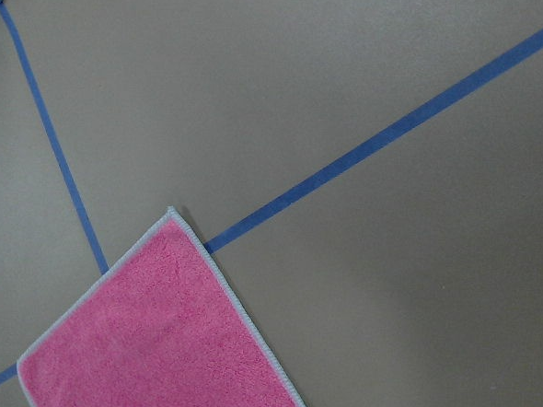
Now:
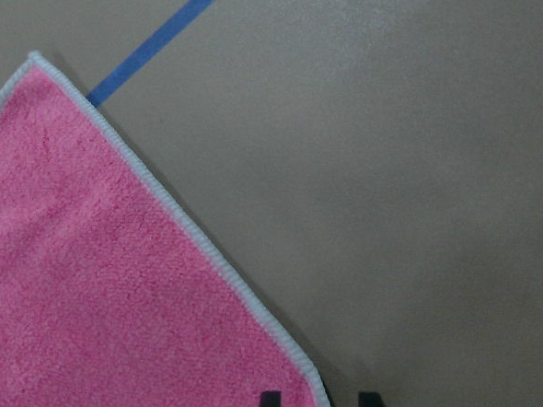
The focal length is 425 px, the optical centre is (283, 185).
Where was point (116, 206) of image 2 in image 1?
[222, 327]
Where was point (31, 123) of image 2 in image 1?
[167, 255]
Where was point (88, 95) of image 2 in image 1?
[205, 244]
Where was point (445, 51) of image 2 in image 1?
[437, 284]
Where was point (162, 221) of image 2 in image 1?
[250, 343]
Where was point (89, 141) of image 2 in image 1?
[206, 278]
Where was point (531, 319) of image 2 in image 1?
out of view
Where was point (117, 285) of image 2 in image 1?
[220, 375]
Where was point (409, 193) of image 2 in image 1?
[402, 367]
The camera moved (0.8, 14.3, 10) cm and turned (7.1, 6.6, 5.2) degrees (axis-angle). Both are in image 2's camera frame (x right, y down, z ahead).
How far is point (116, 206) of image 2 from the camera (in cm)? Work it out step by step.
Match in image 1: (222, 327)
Lens distortion: small
Without the rotation = (222, 327) rotated by (-7.1, -6.6, -5.2) degrees = (183, 400)
Disparity in y = 400 - 206 = 194 px
Pixels from centre = 400 - 185 = 215 px
Depth = (focal length * move down - pixels from centre * move ahead) / disparity = (425 * 14.3 - 215 * 10) / 194 = (6077.5 - 2150) / 194 = 3927.5 / 194 = 20.2 cm
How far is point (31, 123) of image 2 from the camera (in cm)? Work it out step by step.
Match in image 1: (167, 255)
Lens distortion: small
Without the rotation = (167, 255) rotated by (-7.1, -6.6, -5.2) degrees = (118, 328)
Disparity in y = 328 - 123 = 205 px
Pixels from centre = 328 - 185 = 143 px
Depth = (focal length * move down - pixels from centre * move ahead) / disparity = (425 * 14.3 - 143 * 10) / 205 = (6077.5 - 1430) / 205 = 4647.5 / 205 = 22.7 cm
